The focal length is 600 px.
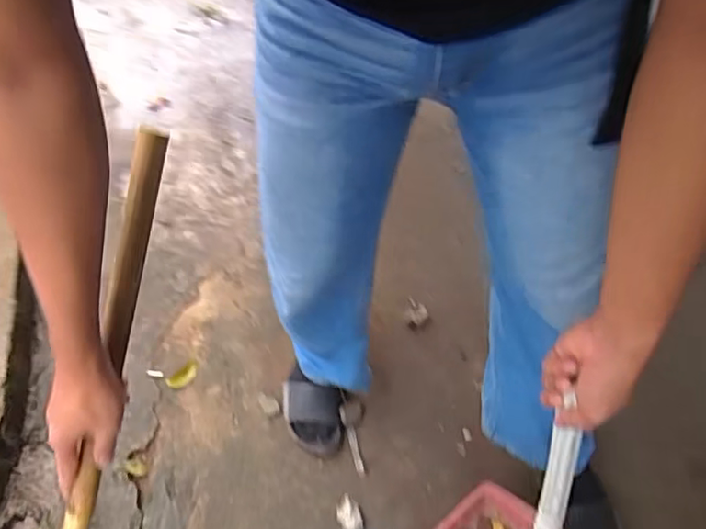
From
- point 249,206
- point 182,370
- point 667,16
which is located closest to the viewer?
point 667,16

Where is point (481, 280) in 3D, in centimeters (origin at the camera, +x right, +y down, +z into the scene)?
(27.5, 3.6, 131.1)

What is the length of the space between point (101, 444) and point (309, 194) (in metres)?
0.340

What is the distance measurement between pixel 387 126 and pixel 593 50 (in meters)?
0.217

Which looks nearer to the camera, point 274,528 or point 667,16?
point 667,16

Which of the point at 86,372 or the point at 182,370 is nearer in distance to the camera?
the point at 86,372

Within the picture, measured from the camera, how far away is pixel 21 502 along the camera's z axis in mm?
1044

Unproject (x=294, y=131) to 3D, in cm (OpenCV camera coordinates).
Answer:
(-6.1, -13.6, 62.5)

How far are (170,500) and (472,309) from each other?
2.381 ft

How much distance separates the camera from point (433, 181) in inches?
54.68

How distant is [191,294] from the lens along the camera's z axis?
4.391 ft

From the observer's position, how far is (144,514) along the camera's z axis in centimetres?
106.5

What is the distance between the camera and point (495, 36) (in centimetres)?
50.9

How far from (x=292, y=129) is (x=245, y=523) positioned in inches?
30.27

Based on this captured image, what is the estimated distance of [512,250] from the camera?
0.698m

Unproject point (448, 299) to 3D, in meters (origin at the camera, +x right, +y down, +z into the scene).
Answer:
(0.208, 0.079, 1.327)

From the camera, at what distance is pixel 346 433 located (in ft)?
3.814

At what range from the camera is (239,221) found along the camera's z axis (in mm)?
1463

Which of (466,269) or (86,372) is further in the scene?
(466,269)

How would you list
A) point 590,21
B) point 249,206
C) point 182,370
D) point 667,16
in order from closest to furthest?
point 667,16
point 590,21
point 182,370
point 249,206

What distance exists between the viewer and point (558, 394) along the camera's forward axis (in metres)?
0.587

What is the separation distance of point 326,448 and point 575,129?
787 millimetres

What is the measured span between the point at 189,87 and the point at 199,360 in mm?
893
